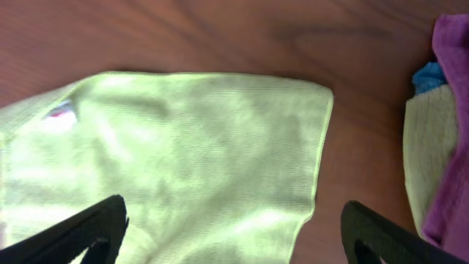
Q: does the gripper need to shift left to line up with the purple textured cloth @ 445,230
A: no
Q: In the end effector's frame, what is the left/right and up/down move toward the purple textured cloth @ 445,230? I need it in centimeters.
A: right: 17.6 centimeters and down: 8.5 centimeters
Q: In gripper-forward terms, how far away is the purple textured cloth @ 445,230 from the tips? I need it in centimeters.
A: 7.3 centimeters
